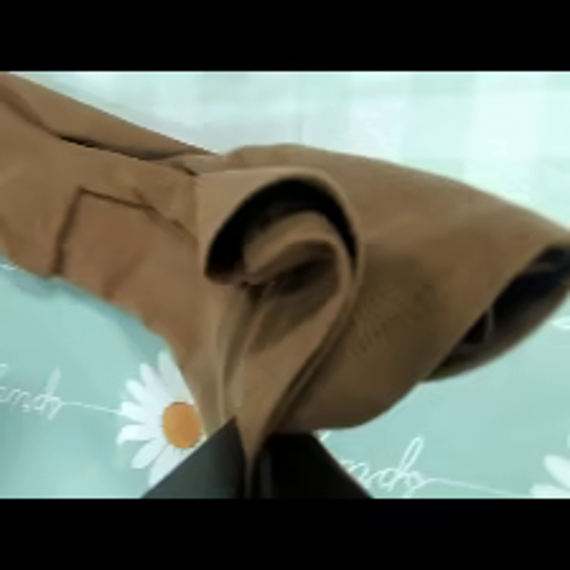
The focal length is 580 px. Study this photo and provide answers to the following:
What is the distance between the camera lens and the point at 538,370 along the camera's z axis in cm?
37.3

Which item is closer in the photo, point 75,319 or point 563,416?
point 563,416

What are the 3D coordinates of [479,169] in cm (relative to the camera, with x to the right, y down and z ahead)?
(14.9, -9.5, 37.6)

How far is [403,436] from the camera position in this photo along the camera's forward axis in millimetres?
409

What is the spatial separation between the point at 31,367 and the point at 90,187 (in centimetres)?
18.7

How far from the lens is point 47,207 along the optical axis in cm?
47.5

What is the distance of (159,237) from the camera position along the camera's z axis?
1.509 feet

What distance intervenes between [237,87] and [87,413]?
11.93 inches

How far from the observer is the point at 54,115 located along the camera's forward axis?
46.5 cm

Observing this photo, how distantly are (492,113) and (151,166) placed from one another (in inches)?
9.50

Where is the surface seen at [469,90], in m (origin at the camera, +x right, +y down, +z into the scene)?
(0.141, -0.144, 0.372)

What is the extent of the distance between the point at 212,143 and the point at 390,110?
0.447 ft

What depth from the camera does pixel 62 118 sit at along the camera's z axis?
18.26 inches

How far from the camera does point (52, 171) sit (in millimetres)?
470

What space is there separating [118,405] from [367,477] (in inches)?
8.67

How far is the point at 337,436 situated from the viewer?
43.0 centimetres

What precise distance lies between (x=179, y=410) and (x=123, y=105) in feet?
0.841

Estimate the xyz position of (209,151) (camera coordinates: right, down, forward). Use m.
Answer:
(-0.029, -0.128, 0.450)

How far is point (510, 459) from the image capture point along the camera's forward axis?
0.382 m

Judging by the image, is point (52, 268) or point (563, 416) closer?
point (563, 416)

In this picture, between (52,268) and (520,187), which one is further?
(52,268)
